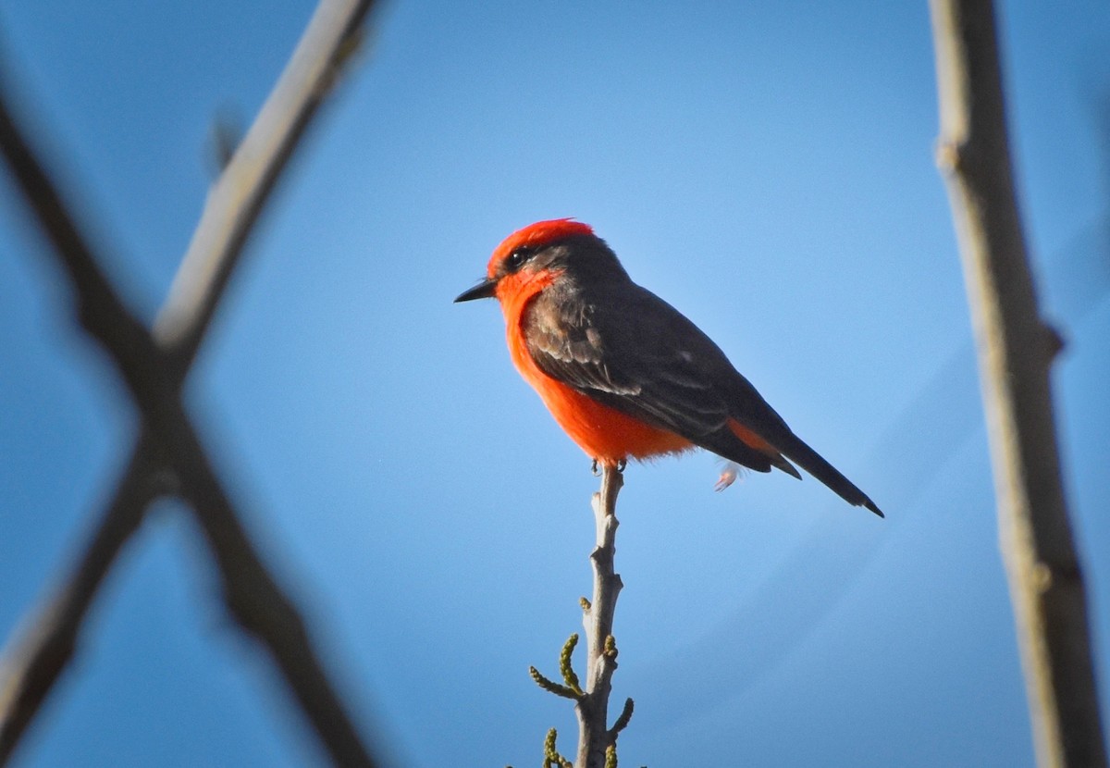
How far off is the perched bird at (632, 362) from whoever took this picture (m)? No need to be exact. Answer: 0.50 m
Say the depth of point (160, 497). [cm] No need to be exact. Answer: 22 cm
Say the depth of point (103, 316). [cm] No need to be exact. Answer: 22 cm
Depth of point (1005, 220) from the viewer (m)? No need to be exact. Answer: 0.23 m
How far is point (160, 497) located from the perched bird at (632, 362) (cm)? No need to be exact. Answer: 29 cm
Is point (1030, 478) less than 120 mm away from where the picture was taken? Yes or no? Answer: no
